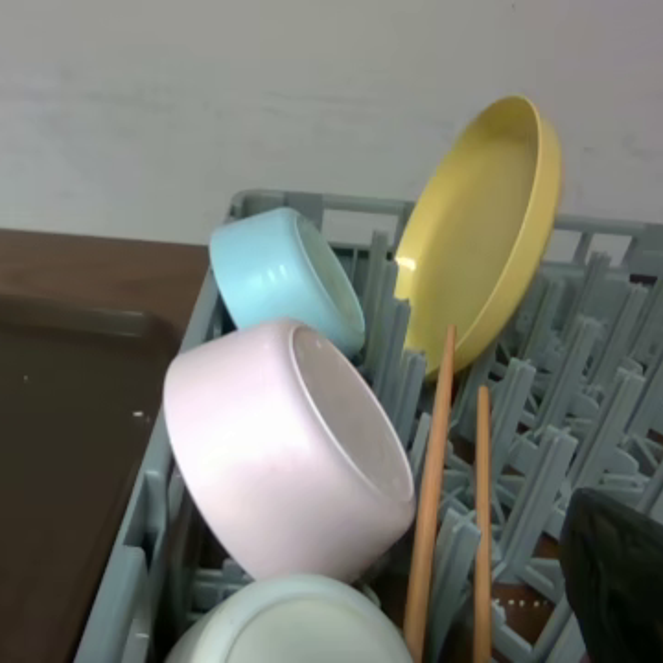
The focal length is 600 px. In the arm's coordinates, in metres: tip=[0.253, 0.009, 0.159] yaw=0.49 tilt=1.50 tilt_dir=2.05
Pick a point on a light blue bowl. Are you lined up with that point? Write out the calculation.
Light blue bowl: at (279, 269)
Where the gripper would land, going straight down: below the image
Gap right in the image: about 0.014 m
Gap up in the image: about 0.230 m
Image right, in the arm's axes = (cos(yaw), sin(yaw)) = (cos(0.49), sin(0.49)) = (0.882, 0.471)
Image up, in the arm's axes = (-sin(yaw), cos(yaw)) = (-0.471, 0.882)
Move = gap right * image right + gap up * image up = 0.014 * (0.882, 0.471) + 0.230 * (-0.471, 0.882) = (-0.096, 0.209) m
Goal = tip + move = (0.253, 0.009) + (-0.096, 0.209) = (0.157, 0.218) m
Distance to move = sqrt((-0.096)^2 + 0.209^2) = 0.230 m
Lined up (within 0.02 m)? 0.230 >= 0.02, so no
